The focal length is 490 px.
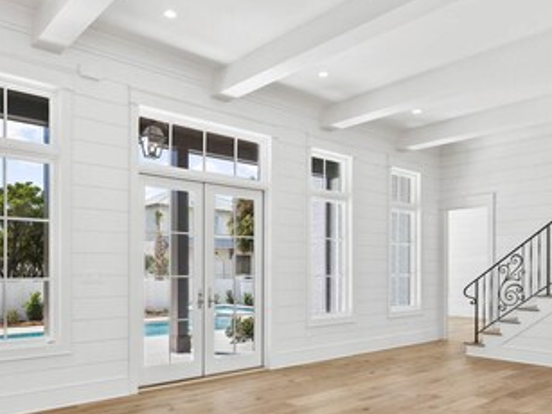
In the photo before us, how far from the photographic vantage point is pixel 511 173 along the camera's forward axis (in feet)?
25.8

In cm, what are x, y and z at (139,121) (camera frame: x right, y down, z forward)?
(-138, -82, 509)

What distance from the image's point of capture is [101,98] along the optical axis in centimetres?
466

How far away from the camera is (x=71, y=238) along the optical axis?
4.27 m

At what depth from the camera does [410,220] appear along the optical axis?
8.18 meters

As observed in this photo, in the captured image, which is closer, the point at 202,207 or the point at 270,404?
the point at 270,404

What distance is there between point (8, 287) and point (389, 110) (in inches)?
178

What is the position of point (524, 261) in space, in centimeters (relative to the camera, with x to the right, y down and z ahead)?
(384, 89, 758)

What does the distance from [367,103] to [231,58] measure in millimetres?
1867

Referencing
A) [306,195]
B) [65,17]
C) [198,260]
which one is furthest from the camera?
[306,195]

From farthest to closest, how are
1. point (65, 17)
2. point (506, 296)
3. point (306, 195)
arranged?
point (506, 296) > point (306, 195) > point (65, 17)

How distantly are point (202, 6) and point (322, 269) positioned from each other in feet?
12.0

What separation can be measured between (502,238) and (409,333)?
2148 mm

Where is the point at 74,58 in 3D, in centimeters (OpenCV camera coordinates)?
(-178, -127, 453)

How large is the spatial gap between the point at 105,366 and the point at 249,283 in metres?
1.95

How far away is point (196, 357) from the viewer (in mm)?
5177

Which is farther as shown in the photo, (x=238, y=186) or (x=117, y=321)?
(x=238, y=186)

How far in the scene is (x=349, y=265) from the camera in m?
6.81

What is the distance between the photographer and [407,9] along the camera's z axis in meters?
3.86

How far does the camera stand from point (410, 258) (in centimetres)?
805

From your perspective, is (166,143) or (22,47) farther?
(166,143)

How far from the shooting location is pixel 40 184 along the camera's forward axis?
431 centimetres

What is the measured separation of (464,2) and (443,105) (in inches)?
89.6
